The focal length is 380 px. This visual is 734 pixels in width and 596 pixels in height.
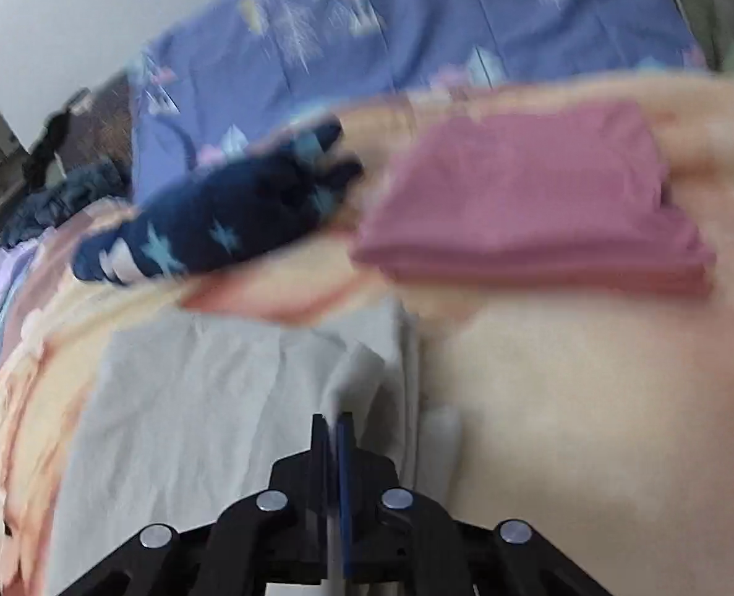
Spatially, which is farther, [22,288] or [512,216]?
[22,288]

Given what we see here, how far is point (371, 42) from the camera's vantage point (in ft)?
2.316

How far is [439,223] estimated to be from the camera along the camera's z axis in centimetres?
19.7

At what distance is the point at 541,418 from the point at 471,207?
0.122 metres

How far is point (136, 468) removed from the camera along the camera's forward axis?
157mm

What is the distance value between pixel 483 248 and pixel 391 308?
2.20 inches

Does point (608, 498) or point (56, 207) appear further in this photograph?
point (56, 207)

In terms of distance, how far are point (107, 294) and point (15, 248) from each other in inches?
33.57

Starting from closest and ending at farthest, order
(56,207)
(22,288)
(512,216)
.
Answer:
(512,216) → (22,288) → (56,207)

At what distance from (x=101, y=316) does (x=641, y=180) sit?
460 mm

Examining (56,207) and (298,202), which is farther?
(56,207)

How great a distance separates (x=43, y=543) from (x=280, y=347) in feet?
0.778

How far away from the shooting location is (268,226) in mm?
283

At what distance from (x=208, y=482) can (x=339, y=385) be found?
0.260 feet

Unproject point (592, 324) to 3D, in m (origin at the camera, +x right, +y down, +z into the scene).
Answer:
(0.107, 0.010, 0.157)

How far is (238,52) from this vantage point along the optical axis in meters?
0.775

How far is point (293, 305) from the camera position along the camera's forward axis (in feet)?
0.780

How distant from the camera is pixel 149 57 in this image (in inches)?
32.37

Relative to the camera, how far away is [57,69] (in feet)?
3.040

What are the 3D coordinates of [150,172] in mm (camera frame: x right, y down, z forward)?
(-563, -347, 855)

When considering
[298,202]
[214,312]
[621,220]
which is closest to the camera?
[621,220]

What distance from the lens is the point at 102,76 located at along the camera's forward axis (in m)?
0.957

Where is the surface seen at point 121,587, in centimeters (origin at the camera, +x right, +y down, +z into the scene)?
(-4.6, 5.4, 4.5)
